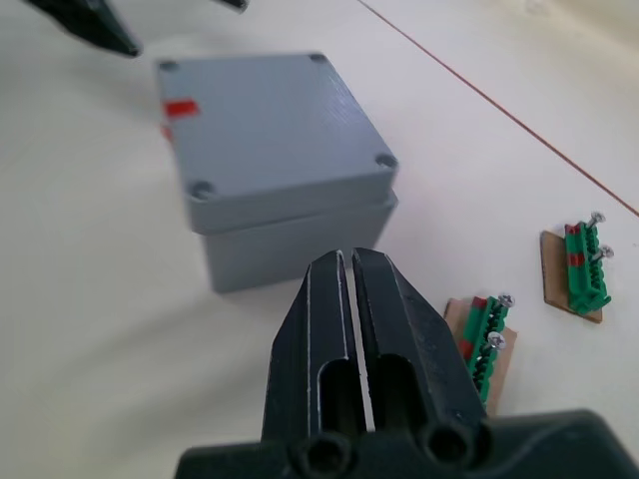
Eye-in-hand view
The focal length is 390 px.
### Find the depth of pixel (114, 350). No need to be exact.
~13 cm.

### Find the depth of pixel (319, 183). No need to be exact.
~12 cm.

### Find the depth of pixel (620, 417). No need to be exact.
~16 cm.

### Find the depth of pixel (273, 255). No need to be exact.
~14 cm.

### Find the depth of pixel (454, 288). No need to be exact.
~18 cm.

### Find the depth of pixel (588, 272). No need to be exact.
~17 cm.

